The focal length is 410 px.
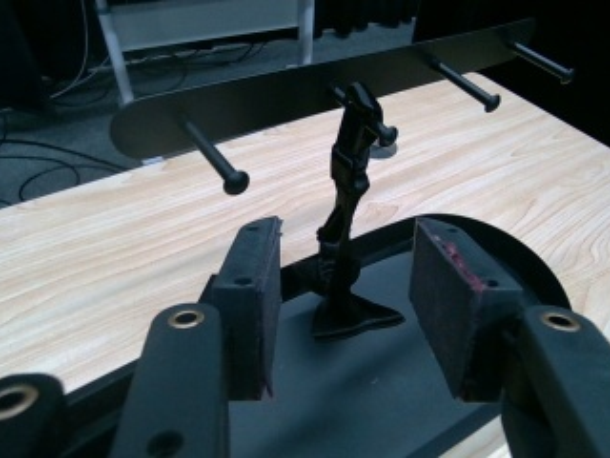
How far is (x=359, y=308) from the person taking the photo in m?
0.218

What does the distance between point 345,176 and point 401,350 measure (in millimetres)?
166

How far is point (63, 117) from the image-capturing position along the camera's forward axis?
61.50 inches

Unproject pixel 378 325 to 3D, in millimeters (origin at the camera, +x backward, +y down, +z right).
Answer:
(-207, 48, 37)

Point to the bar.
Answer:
(313, 90)

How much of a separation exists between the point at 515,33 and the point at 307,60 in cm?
165.8

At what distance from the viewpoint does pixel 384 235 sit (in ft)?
1.124

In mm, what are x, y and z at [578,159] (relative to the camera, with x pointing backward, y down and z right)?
(-468, -80, 313)

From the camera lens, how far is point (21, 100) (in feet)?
4.445

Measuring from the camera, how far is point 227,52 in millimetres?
1977

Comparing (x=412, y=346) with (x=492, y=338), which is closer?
(x=492, y=338)

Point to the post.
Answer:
(345, 191)

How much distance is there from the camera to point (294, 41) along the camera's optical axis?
6.838 feet

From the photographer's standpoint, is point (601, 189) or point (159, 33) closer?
point (601, 189)

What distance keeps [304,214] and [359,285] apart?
0.300ft

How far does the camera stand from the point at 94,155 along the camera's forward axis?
1425 mm

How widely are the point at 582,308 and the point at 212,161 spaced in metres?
0.332

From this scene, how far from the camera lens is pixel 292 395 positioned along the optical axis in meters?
0.270

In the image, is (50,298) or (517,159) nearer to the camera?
(50,298)
